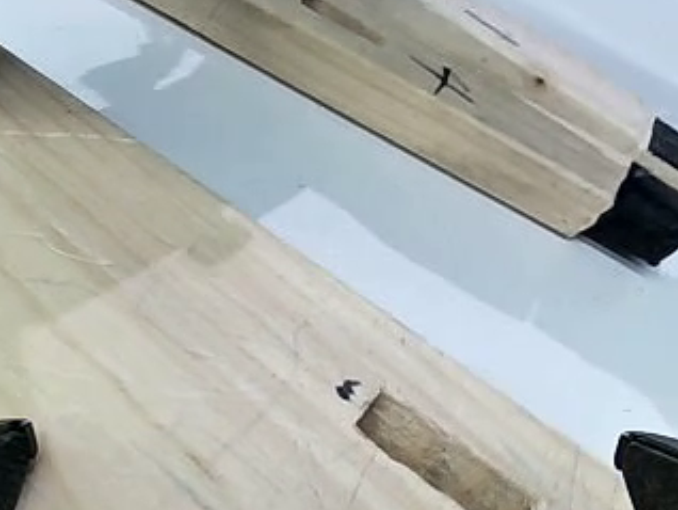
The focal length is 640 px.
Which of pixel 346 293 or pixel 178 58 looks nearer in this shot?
pixel 346 293

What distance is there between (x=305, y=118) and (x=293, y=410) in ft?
0.434

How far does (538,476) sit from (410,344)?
0.119 ft

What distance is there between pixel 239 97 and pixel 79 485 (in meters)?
0.148

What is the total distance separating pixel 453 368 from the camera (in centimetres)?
13.2

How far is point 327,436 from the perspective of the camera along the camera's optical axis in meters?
0.101

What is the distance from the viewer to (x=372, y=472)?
0.099m

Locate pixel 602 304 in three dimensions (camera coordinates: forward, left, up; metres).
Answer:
(0.198, -0.080, -0.015)

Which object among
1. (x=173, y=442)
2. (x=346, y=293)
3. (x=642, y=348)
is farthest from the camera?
(x=642, y=348)

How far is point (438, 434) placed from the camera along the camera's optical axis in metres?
0.116

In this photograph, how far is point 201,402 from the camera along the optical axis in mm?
101

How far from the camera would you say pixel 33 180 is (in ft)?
0.438

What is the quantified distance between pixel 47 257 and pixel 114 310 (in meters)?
0.018

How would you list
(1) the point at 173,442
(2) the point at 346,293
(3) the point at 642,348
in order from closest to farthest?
(1) the point at 173,442, (2) the point at 346,293, (3) the point at 642,348

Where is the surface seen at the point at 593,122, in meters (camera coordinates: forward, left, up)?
(0.221, -0.082, 0.041)

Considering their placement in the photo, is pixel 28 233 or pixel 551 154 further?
pixel 551 154

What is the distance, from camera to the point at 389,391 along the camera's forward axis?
0.388 feet

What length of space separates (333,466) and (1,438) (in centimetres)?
4.7

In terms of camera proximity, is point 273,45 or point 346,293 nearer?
point 346,293

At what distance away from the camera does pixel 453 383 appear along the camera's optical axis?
12.8 cm

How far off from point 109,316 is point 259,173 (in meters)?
0.086

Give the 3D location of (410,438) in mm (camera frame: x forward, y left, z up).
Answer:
(110, -13, -32)

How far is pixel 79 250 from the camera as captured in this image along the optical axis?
0.409 feet
